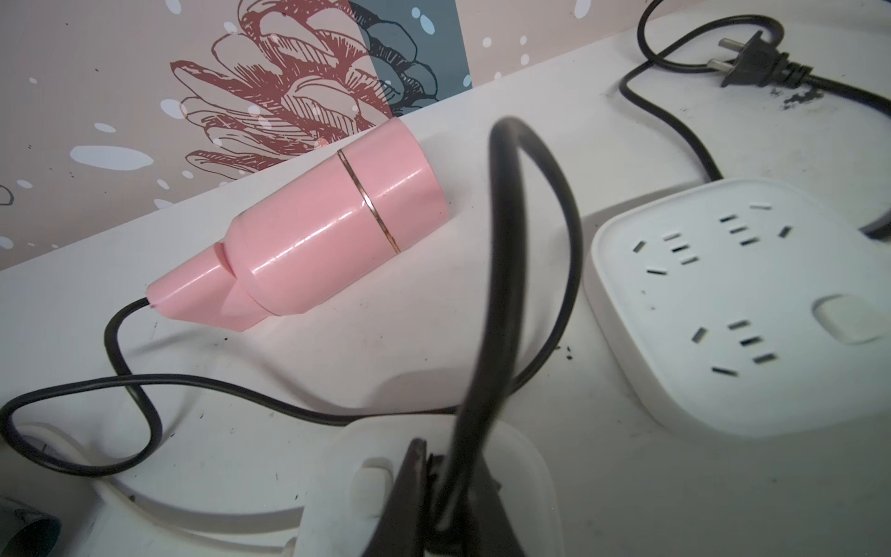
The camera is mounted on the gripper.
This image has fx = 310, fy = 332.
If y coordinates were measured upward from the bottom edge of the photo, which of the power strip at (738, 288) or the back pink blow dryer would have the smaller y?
the power strip
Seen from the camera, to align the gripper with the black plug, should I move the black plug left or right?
left
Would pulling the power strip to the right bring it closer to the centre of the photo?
no
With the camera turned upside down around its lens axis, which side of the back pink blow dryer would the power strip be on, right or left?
left
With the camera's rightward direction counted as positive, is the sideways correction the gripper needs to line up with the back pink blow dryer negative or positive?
negative
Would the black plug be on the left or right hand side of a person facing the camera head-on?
left
